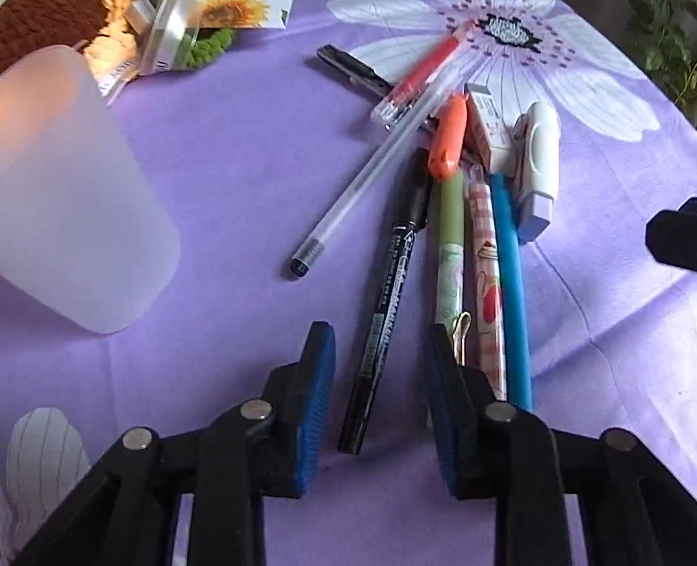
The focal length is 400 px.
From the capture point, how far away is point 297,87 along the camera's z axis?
21.0 cm

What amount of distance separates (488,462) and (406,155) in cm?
15.5

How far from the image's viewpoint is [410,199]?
0.562 ft

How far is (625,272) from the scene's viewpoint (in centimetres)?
16.0

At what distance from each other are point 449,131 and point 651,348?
14.4cm

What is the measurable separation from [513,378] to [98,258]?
0.15 metres

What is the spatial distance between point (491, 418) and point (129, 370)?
139mm

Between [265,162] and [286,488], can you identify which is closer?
[286,488]

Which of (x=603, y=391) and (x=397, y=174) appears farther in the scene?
(x=397, y=174)

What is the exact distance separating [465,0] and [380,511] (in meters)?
0.35

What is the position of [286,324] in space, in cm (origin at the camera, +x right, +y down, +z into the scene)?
(-2.4, 1.7, 15.5)

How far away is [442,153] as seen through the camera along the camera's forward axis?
16.8cm

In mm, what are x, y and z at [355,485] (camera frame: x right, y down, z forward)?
(1, 73, 130)

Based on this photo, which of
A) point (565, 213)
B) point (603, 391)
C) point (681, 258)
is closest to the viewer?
point (681, 258)

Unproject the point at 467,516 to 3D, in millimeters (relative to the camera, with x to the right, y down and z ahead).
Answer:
(41, 87, 124)

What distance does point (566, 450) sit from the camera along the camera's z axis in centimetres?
6.7

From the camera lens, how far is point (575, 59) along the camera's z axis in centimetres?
23.1

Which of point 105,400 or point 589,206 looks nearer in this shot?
point 105,400

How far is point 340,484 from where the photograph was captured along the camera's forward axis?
5.12 inches

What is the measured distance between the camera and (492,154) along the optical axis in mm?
175

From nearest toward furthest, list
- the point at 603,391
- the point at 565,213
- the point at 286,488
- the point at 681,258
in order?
1. the point at 286,488
2. the point at 681,258
3. the point at 603,391
4. the point at 565,213

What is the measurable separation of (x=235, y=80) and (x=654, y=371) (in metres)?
0.28

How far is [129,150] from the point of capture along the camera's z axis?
0.12m
